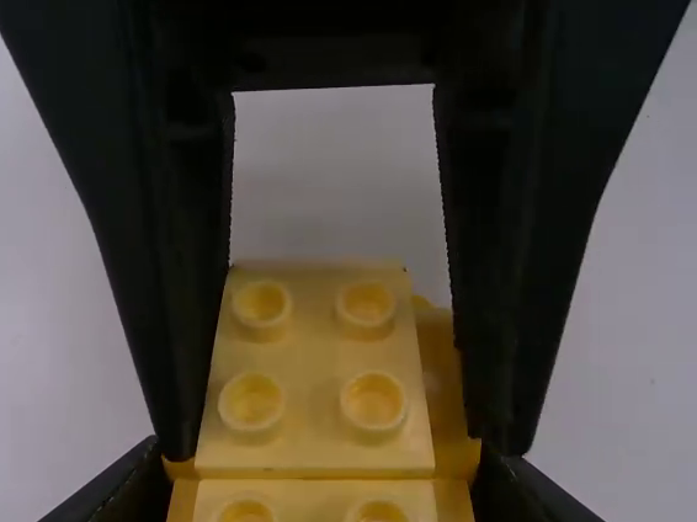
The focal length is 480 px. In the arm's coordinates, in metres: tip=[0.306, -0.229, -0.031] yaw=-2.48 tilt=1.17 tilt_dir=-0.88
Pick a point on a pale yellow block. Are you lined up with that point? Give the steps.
Pale yellow block: at (291, 337)
Where the gripper would land if lowered vertically: (315, 464)
Error right in the picture ≈ 0.000 m
Error up in the picture ≈ 0.006 m
Picture right, in the arm's axes = (cos(yaw), sin(yaw)) = (cos(-2.48), sin(-2.48)) = (-0.789, -0.614)
Picture up, in the arm's axes = (-sin(yaw), cos(yaw)) = (0.614, -0.789)
Move = error right * picture right + error up * picture up = 0.000 * (-0.789, -0.614) + 0.006 * (0.614, -0.789) = (0.004, -0.005) m
New position = tip + move = (0.306, -0.229) + (0.004, -0.005) = (0.310, -0.234) m
Length of the move = sqrt(0.004^2 + (-0.005)^2) = 0.006 m
Lined up (within 0.02 m)? 0.006 < 0.02, so yes
